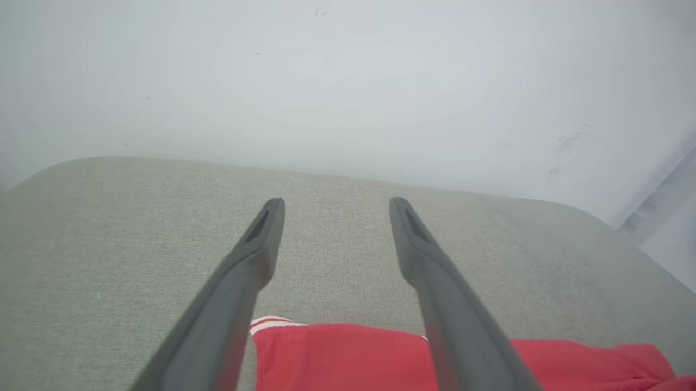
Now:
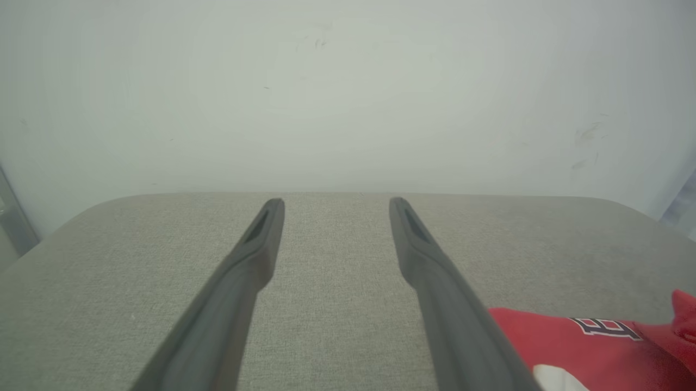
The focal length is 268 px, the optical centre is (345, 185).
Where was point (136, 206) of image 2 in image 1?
[104, 170]
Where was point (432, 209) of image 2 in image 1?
[415, 202]
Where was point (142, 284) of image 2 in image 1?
[108, 260]
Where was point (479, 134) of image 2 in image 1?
[468, 131]
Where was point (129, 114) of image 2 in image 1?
[100, 65]
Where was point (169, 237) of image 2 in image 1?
[140, 208]
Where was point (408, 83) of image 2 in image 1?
[406, 70]
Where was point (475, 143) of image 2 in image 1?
[463, 138]
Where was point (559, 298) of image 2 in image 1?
[527, 302]
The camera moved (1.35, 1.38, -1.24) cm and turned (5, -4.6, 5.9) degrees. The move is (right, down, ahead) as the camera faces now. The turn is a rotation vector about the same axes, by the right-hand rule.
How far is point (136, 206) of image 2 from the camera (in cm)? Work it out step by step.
In image 1: (104, 170)
Lens distortion: too large to triangulate
Depth ≈ 43.2 cm
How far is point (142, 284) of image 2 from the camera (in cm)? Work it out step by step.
In image 1: (108, 260)
Lens distortion: too large to triangulate
Depth ≈ 27.9 cm
